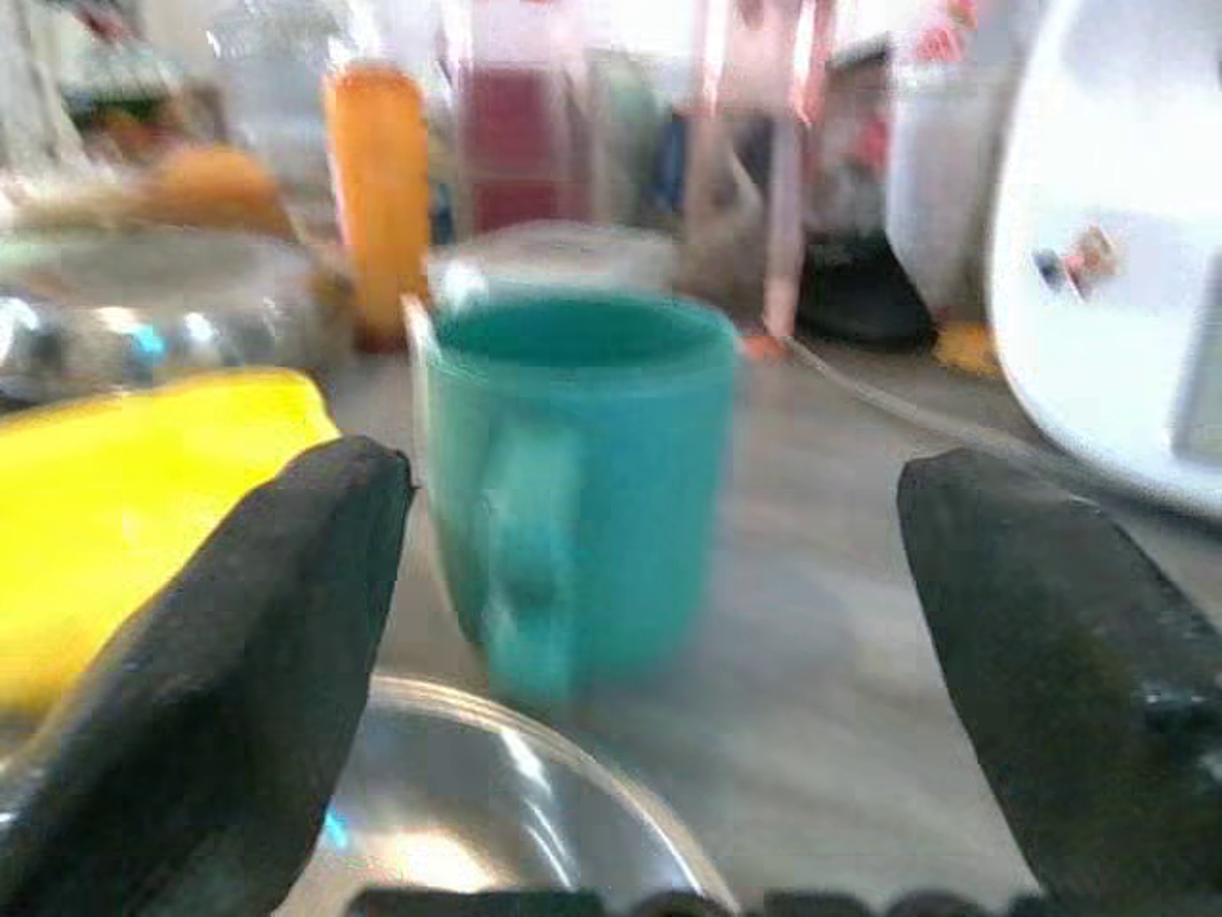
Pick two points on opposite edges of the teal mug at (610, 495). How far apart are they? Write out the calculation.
True size ≈ 6.5 cm
Opposite edges: (430, 495), (716, 495)
Size in the image = 716 - 430 = 286 px
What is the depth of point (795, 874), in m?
0.153
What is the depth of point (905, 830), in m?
0.163
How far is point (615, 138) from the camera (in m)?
0.583
